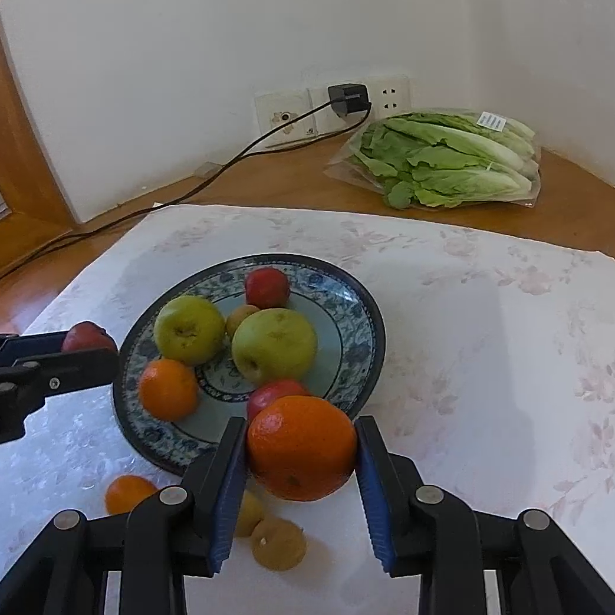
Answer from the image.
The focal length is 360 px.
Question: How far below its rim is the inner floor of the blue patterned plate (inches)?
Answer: 0.6

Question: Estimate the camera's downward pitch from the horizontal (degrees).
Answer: 42

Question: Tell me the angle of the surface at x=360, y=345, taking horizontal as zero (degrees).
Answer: 30

